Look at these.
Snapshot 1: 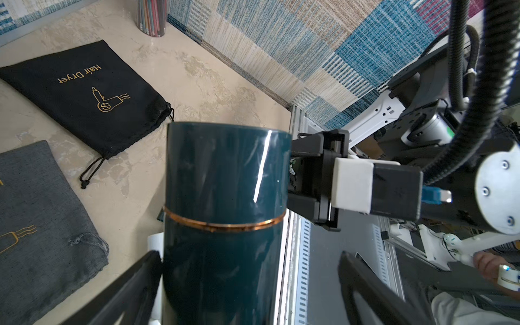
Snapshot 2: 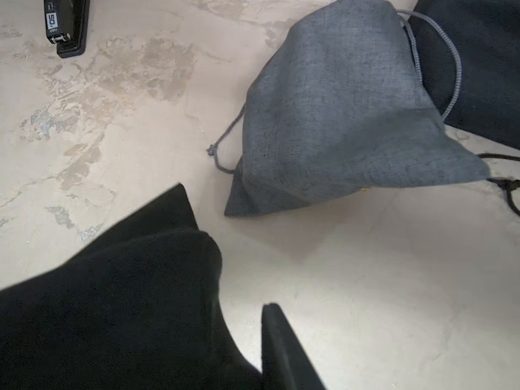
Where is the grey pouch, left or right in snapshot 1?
left
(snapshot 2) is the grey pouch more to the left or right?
right
